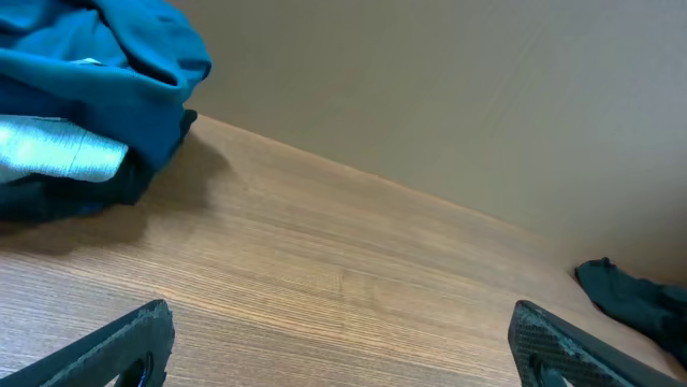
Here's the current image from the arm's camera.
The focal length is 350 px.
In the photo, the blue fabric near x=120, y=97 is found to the left of the gripper.
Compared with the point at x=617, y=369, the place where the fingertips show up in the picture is higher.
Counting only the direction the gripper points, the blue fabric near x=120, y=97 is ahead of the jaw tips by 0.221 m.
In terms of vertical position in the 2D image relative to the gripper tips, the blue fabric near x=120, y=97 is further up.
